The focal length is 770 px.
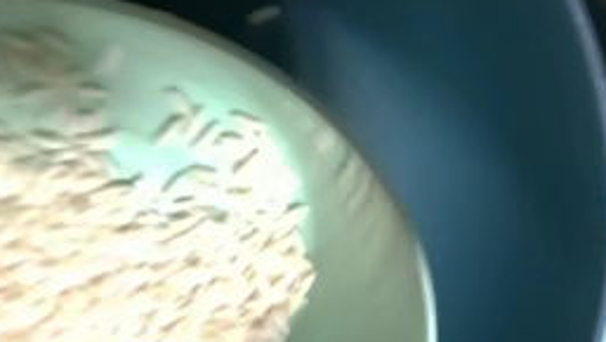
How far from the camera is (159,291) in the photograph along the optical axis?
0.151 m

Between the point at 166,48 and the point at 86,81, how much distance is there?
0.049ft

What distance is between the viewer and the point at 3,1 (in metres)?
0.128

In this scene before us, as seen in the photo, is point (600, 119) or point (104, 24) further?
point (104, 24)

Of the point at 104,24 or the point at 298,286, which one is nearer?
the point at 104,24

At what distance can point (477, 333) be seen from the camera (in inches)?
5.53

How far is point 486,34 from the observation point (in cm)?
11.7

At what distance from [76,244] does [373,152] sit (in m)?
0.057

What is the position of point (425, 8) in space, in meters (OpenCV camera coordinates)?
(0.020, -0.026, 0.121)

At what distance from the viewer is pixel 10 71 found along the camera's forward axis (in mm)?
133

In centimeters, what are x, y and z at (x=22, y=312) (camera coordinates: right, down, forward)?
(-5.1, 2.6, 14.7)

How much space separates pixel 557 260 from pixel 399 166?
33 mm

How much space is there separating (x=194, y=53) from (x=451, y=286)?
63 mm

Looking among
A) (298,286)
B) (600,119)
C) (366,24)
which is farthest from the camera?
(298,286)

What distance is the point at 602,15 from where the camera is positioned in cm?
15.5

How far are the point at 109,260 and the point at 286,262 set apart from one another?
0.110 ft

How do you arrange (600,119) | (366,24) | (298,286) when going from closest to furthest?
(600,119) → (366,24) → (298,286)

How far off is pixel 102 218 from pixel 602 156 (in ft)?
0.289

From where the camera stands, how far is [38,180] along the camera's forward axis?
140 mm

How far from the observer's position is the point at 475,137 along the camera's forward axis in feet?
0.422

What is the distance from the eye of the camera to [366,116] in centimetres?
14.0

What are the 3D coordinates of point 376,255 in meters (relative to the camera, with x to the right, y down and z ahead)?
(0.014, 0.016, 0.145)

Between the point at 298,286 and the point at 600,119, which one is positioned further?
the point at 298,286
